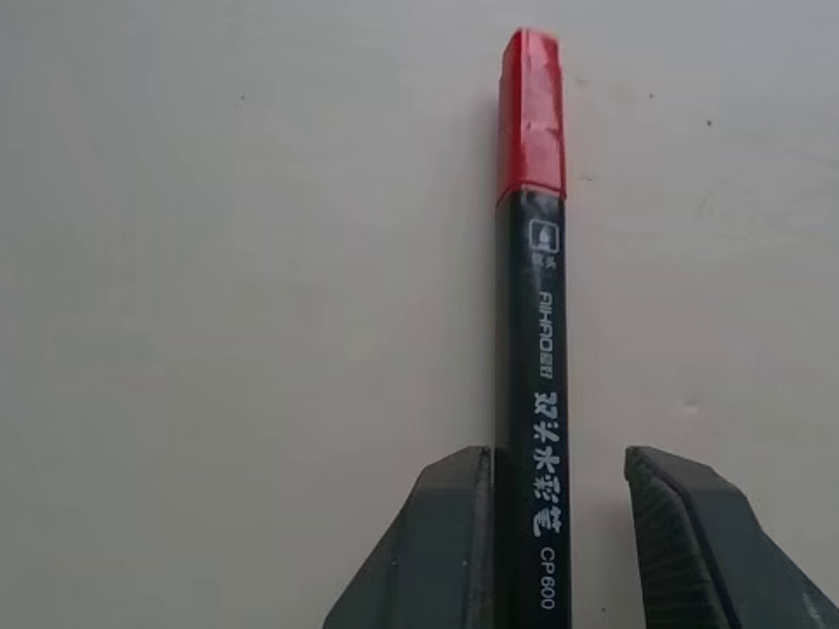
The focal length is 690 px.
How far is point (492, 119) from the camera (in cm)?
12.2
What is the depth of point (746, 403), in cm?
11.4
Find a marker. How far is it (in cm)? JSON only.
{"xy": [537, 430], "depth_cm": 9.8}
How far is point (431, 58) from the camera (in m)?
0.12
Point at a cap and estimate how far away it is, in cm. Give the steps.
Location: (534, 113)
Endpoints: (499, 112), (561, 112)
Apparent span = 561 - 499 = 62 px
True span ~ 1.0 cm
Distance from the camera = focal length * true span / apparent span = 690 * 1.0 / 62 = 11.1 cm
